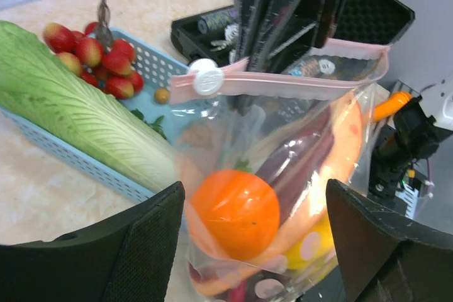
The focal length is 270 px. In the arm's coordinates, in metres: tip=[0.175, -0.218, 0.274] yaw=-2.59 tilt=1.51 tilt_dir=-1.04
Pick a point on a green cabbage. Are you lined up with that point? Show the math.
Green cabbage: pixel (33, 85)
Going straight down, the gripper lands at: (206, 281)
Error right in the image ~ -0.220 m
Error up in the image ~ 0.158 m
Image right, in the arm's axes = (cos(yaw), sin(yaw)) = (cos(-2.59), sin(-2.59)) = (-0.852, -0.524)
Image up, in the arm's axes = (-sin(yaw), cos(yaw)) = (0.524, -0.852)
Move = error right * image right + error up * image up = -0.220 * (-0.852, -0.524) + 0.158 * (0.524, -0.852) = (0.270, -0.019) m
Goal = tip + move = (0.175, -0.218) + (0.270, -0.019) = (0.445, -0.237) m
Length of the move = sqrt(0.270**2 + (-0.019)**2) = 0.271 m
Lined up (within 0.02 m)? 0.271 >= 0.02, so no
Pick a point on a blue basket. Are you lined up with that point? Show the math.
Blue basket: pixel (156, 66)
Going straight down, the gripper lands at: (206, 281)
Error right in the image ~ -0.123 m
Error up in the image ~ 0.307 m
Image right, in the arm's axes = (cos(yaw), sin(yaw)) = (cos(-2.59), sin(-2.59)) = (-0.852, -0.524)
Image up, in the arm's axes = (-sin(yaw), cos(yaw)) = (0.524, -0.852)
Move = error right * image right + error up * image up = -0.123 * (-0.852, -0.524) + 0.307 * (0.524, -0.852) = (0.266, -0.197) m
Goal = tip + move = (0.175, -0.218) + (0.266, -0.197) = (0.441, -0.415) m
Length of the move = sqrt(0.266**2 + (-0.197)**2) = 0.331 m
Lined up (within 0.02 m)? 0.331 >= 0.02, so no
